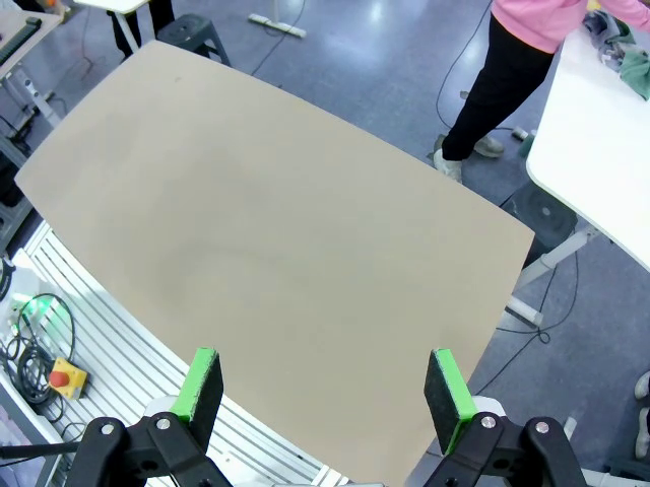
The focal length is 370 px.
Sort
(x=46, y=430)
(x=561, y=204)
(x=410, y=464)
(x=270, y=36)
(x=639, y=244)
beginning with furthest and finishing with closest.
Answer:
(x=270, y=36) > (x=561, y=204) > (x=639, y=244) > (x=46, y=430) > (x=410, y=464)

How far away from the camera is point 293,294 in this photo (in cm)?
64.8

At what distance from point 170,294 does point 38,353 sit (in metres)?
0.46

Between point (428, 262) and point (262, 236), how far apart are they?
0.31m

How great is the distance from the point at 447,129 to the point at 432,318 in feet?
5.11

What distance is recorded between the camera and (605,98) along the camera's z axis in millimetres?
878

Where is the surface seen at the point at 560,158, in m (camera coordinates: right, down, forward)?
(0.588, -0.234, 0.779)

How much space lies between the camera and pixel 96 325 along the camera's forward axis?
756mm

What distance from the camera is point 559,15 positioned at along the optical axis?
0.74 meters

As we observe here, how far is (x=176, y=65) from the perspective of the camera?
2.867 feet

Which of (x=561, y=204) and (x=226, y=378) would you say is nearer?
(x=226, y=378)

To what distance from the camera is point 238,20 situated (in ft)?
7.46

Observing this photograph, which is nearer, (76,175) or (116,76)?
(76,175)

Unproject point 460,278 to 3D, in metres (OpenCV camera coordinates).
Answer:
(0.251, 0.050, 0.661)

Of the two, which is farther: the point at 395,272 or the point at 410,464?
the point at 395,272

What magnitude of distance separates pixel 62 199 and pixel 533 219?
4.887 feet

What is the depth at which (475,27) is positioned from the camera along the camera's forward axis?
2.27 metres

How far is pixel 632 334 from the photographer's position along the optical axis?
1.45 m

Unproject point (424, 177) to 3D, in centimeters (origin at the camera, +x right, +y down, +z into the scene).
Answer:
(20.2, -15.6, 74.0)

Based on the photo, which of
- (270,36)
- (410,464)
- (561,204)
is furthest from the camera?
(270,36)

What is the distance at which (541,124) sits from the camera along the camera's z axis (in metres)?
0.82

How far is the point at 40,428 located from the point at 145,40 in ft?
8.90

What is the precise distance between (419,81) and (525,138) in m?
0.71
